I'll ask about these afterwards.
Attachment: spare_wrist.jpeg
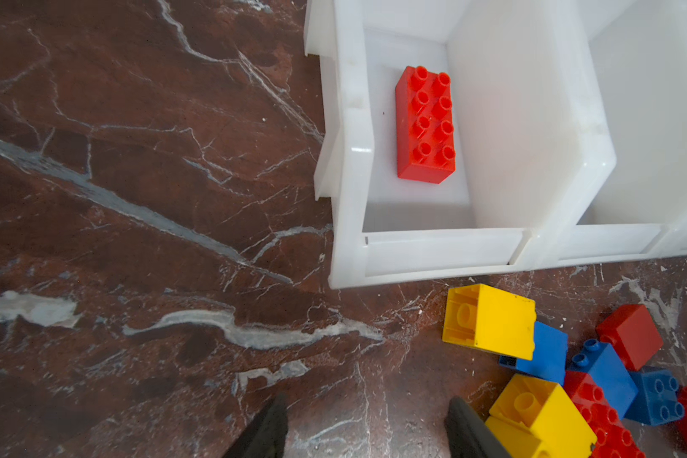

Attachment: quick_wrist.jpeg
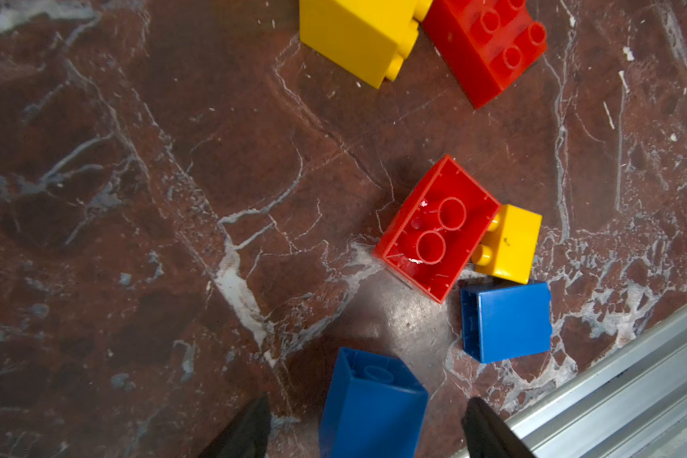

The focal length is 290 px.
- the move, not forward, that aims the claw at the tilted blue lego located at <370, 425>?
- Jog 0.2 cm right and 1.2 cm down.
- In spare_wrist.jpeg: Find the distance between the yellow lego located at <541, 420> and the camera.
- It's roughly 15.4 cm from the lens.
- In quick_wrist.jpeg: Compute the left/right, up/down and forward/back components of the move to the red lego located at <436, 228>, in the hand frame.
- The fingertips need to go 3.1 cm right, 4.2 cm up and 4.9 cm forward.
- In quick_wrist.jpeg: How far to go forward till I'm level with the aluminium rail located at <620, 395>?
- Close to 5.2 cm.
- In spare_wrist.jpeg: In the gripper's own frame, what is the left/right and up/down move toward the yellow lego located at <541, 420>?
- Shift 9.6 cm right and 5.8 cm down.
